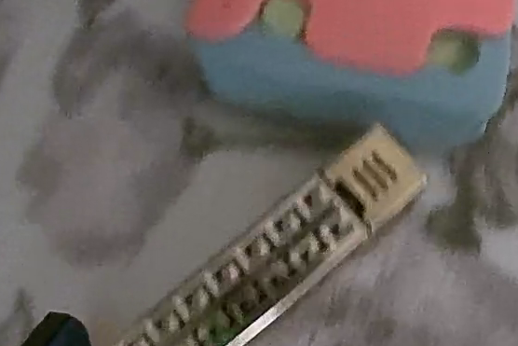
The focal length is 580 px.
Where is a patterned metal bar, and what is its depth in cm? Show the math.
Location: (254, 285)
Opposite edges: (222, 252), (276, 319)
Span in pixels = √((276 − 222)² + (319 − 252)²) = 86 px
True span ≈ 1.6 cm
Depth = focal length × true span / span in pixels = 580 × 1.6 / 86 = 10.8 cm
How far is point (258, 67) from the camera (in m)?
0.117
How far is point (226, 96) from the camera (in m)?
0.122
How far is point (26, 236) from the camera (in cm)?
12.3
